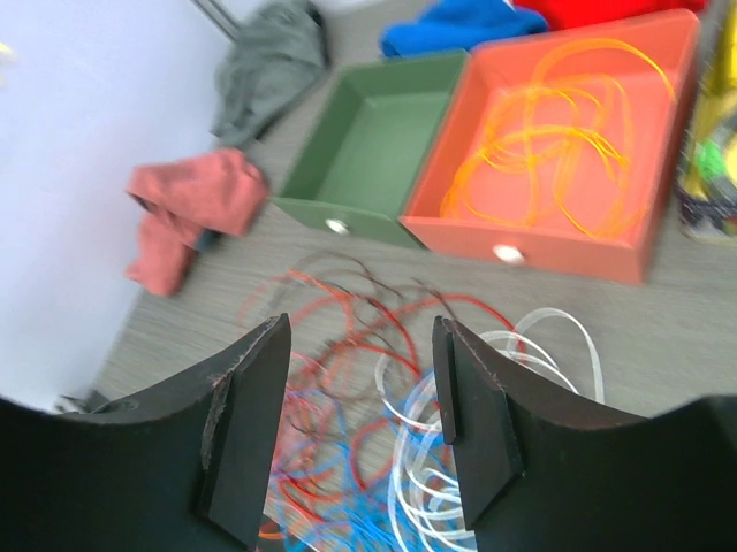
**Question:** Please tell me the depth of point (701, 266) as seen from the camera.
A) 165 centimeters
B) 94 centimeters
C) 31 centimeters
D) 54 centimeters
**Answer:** C

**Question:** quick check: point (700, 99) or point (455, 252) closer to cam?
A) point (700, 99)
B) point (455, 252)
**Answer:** A

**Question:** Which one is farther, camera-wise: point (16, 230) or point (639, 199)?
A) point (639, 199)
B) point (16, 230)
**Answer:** B

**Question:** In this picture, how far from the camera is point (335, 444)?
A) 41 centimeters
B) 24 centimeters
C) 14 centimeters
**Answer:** A

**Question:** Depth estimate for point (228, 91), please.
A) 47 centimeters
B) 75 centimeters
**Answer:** B

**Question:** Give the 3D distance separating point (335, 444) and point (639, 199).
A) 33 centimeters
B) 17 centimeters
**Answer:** A

